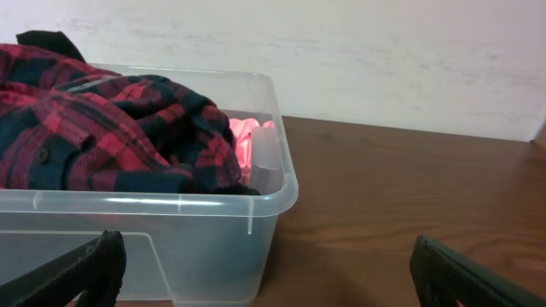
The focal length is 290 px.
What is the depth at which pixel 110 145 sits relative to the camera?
0.190 meters

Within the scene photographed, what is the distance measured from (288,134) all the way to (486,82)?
409 millimetres

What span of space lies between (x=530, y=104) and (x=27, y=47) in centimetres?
84.5

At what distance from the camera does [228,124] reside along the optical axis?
1.043 feet

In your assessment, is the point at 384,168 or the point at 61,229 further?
the point at 384,168

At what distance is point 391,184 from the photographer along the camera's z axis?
0.445m

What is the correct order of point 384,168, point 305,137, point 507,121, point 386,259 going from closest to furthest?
point 386,259 < point 384,168 < point 305,137 < point 507,121

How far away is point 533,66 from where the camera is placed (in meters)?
0.561

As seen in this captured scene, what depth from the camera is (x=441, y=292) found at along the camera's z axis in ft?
0.265

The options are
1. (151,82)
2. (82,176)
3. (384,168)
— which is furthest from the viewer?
(384,168)

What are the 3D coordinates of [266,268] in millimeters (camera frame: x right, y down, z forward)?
(-7, 116, 293)

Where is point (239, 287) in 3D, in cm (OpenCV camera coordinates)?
(-2.8, 11.2, 24.1)

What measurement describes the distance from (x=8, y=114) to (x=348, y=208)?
35.8 centimetres

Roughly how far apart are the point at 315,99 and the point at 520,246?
0.400 metres

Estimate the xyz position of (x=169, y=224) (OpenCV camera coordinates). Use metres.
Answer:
(-0.067, 0.046, 0.186)

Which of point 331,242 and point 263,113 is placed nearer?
point 331,242

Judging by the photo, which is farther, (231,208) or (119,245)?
(231,208)

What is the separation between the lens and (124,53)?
575 millimetres

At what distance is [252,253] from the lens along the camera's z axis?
0.702ft

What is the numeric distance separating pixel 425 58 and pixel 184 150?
511 millimetres

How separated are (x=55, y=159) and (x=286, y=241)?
23.4 centimetres

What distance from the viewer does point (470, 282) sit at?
6.8cm

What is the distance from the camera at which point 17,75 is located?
0.292 m
